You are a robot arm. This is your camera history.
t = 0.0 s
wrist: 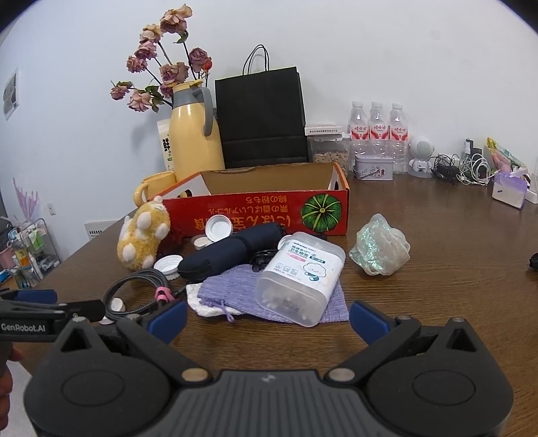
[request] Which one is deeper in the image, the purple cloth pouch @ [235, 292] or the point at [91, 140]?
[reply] The point at [91, 140]
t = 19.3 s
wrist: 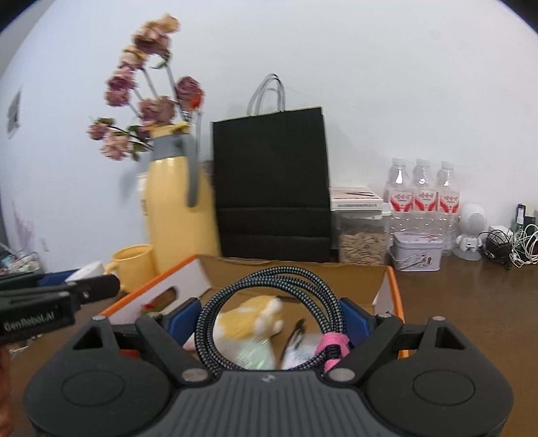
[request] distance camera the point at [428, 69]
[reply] 40.8 cm
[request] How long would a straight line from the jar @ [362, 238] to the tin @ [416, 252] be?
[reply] 12.1 cm
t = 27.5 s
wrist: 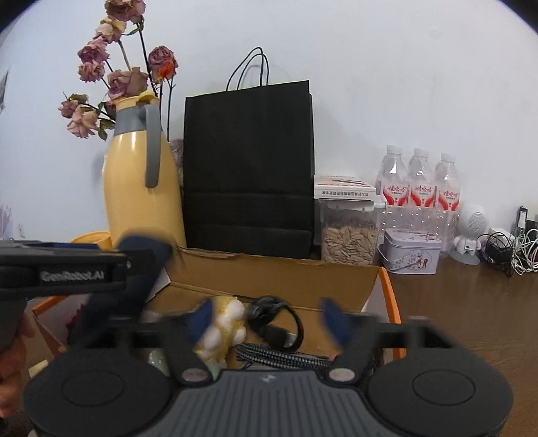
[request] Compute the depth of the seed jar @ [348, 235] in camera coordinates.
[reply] 40.9 cm
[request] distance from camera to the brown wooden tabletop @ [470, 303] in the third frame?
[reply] 28.8 cm
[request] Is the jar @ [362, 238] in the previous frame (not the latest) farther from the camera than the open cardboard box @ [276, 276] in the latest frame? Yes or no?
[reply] Yes
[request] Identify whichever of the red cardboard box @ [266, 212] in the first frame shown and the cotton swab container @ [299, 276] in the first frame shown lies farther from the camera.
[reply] The red cardboard box
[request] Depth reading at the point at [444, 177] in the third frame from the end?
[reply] 62.1 cm
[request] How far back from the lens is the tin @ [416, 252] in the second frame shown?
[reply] 43.8 cm
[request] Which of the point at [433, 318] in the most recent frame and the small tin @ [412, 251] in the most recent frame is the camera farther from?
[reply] The small tin @ [412, 251] in the most recent frame
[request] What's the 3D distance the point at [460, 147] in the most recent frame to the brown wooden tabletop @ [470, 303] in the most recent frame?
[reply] 35.1 cm
